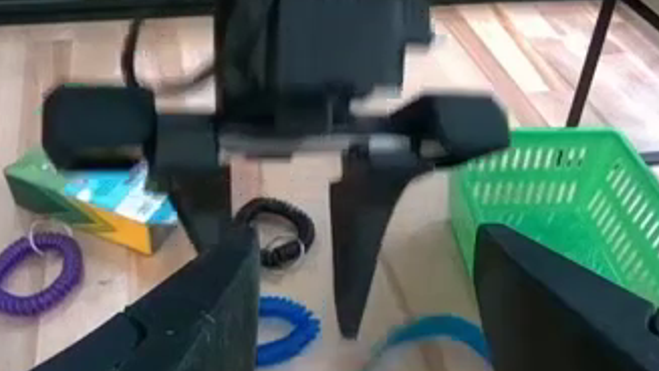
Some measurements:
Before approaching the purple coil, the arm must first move 17.0 centimetres left and 13.2 centimetres down.
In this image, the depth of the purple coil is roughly 33.1 centimetres.
